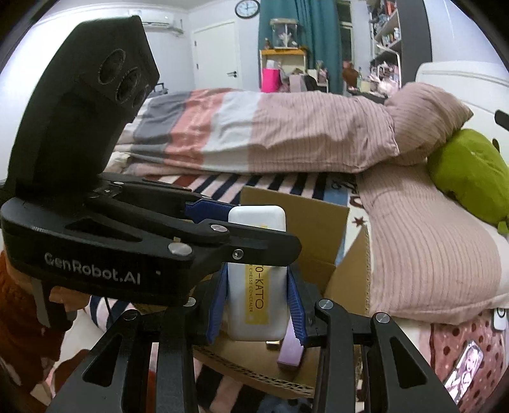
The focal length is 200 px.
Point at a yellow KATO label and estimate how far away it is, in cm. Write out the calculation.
Location: (257, 274)
Endpoints: (245, 294), (268, 295)
Apparent span = sqrt((268 - 245)**2 + (295 - 294)**2) = 23 px
Physical span ~ 1.3 cm
Distance = focal length * physical span / apparent span = 200 * 1.3 / 23 = 11.3 cm
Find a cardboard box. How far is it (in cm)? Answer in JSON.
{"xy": [318, 222], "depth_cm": 20.9}
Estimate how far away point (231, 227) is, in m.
0.085
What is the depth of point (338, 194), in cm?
51.2
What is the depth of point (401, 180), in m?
0.409
